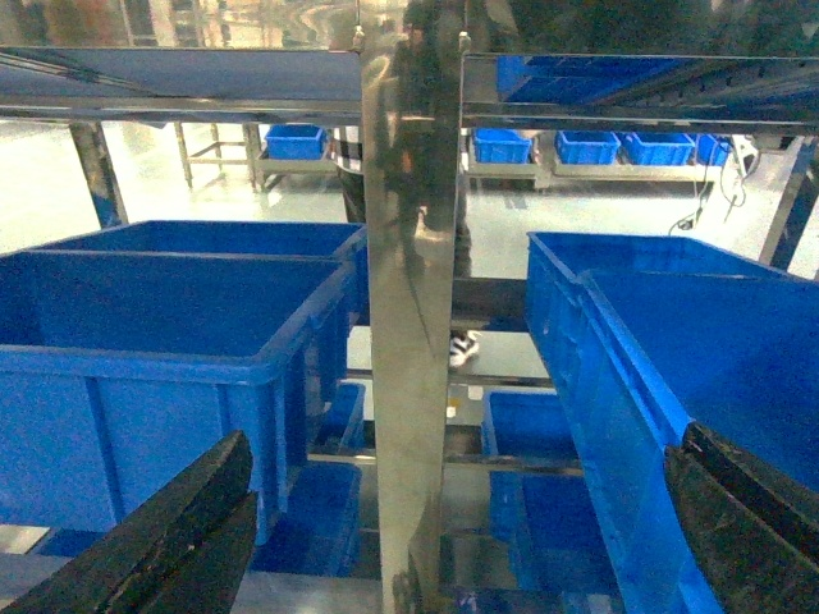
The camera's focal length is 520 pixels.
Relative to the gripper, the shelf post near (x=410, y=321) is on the left.
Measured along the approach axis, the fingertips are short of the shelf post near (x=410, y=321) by 12.7 centimetres.
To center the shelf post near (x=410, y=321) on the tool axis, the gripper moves 1.3 centimetres to the left and 5.0 centimetres down.
